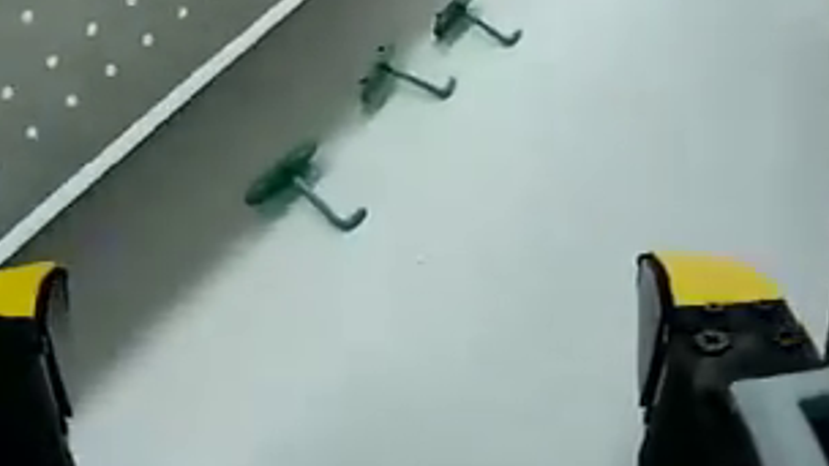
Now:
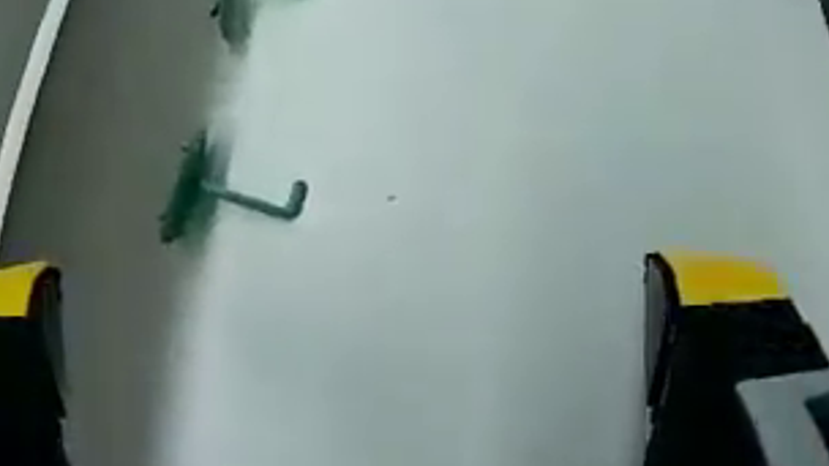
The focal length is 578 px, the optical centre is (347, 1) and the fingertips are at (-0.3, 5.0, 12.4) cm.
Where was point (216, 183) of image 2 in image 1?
[306, 184]
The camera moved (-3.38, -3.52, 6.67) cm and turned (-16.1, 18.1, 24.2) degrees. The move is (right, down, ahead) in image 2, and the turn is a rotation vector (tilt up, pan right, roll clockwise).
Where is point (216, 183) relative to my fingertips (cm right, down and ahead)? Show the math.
In image 1: (306, 184)
Lens distortion: small
Without the rotation = (306, 184) rotated by (16.1, -18.1, -24.2) degrees = (171, 64)
Parallax in y = 64 − 183 = -119 px
Pixels from centre = 64 − 1 = 63 px
Depth = (focal length × move down − pixels from centre × move ahead) ÷ parallax = (578 × (-3.52) − 63 × 6.67) ÷ (-119) = (-2034.56 − 420.21) ÷ (-119) = -2454.77 ÷ (-119) = 20.6 cm
Right of the camera ≈ -4.9 cm
Down from the camera ≈ 6.9 cm
Offset = (right, down, depth) − fingertips = (-4.9, 6.9, 20.6) − (-0.3, 5.0, 12.4) = (-4.6, 1.9, 8.2) cm
If I closed now, would that point be between the fingertips? no
